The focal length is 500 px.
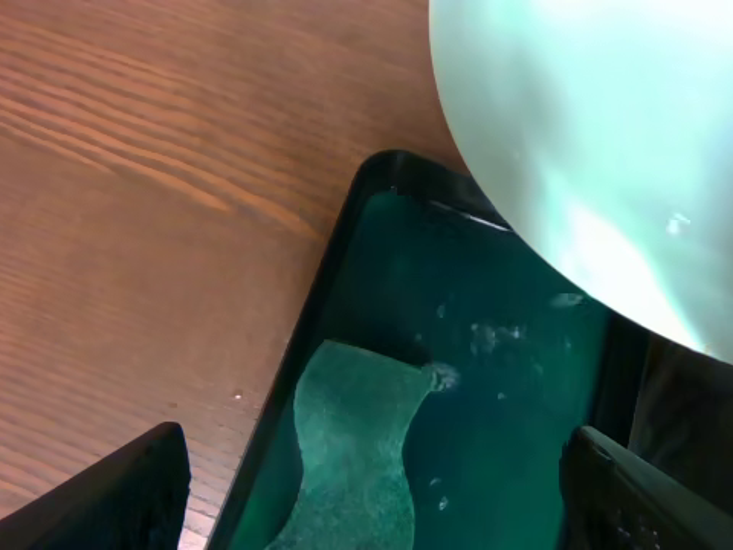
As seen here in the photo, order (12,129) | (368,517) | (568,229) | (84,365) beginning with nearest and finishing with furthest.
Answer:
(568,229) → (368,517) → (84,365) → (12,129)

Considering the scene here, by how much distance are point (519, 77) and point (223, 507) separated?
0.234 meters

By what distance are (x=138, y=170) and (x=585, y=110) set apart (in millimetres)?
266

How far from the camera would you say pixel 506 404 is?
0.291m

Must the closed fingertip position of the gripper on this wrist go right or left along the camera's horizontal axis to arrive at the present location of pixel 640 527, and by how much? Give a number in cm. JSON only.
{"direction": "right", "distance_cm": 3.8}

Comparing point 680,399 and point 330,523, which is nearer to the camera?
point 330,523

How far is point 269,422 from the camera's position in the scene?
0.883 ft

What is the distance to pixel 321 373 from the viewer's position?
0.273 metres

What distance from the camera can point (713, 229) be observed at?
14.3cm

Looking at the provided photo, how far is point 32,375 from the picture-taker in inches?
10.76

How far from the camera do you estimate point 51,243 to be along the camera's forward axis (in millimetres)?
293

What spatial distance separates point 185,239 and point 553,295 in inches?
9.06

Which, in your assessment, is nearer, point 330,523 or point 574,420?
point 330,523

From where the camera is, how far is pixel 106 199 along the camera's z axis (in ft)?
0.996

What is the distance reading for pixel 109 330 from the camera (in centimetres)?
28.4

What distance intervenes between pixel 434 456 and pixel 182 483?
0.208 metres

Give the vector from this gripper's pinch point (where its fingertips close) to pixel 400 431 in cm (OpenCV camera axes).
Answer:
(1.7, 4.8, 16.3)

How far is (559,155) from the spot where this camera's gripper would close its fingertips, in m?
0.108

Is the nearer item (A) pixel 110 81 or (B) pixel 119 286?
(B) pixel 119 286

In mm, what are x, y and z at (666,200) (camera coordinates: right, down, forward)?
(92, -23, 150)

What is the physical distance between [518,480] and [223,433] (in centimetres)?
16.8

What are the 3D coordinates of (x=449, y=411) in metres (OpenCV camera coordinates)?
(0.048, 0.079, 0.287)

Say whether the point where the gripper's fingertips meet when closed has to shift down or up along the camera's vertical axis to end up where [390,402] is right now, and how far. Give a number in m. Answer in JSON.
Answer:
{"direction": "down", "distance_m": 0.033}

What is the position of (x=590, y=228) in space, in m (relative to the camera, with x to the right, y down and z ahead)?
(0.068, -0.014, 0.150)

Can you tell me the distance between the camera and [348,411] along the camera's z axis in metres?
0.261

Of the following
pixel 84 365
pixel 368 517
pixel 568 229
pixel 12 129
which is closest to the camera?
pixel 568 229

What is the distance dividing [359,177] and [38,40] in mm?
238
